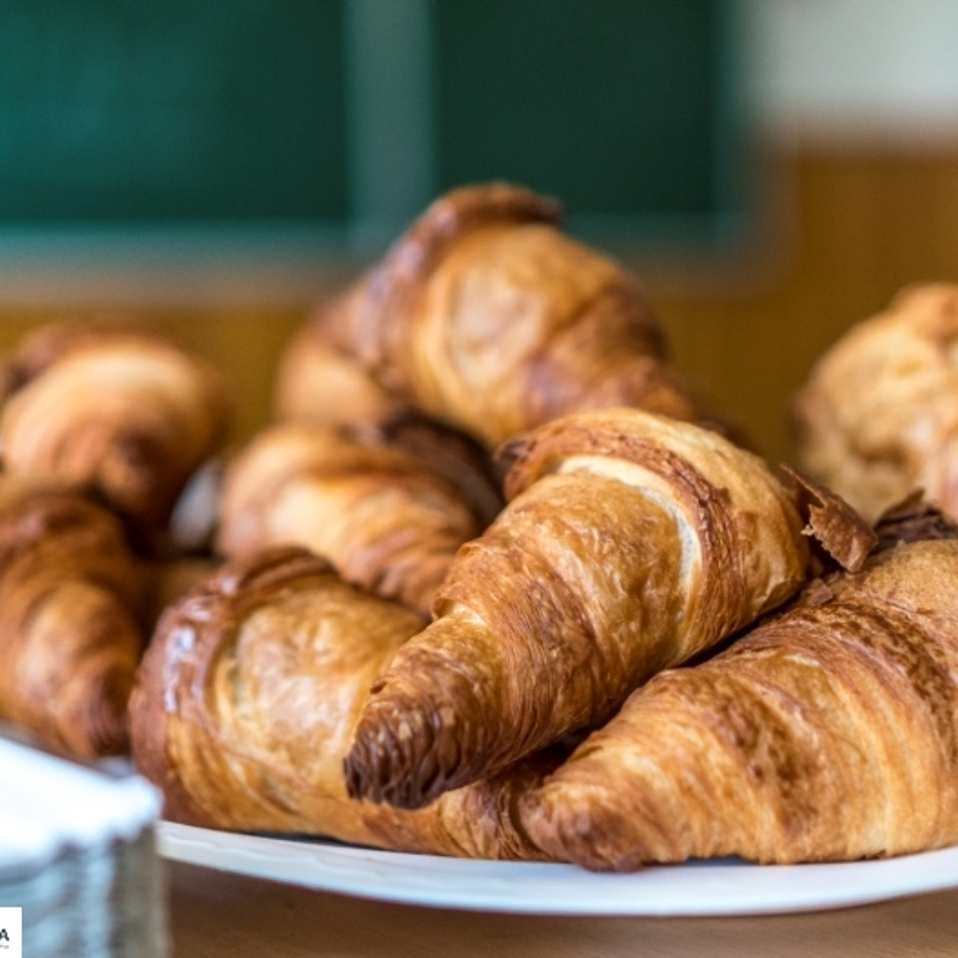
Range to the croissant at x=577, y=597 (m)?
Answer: ~0.465 m
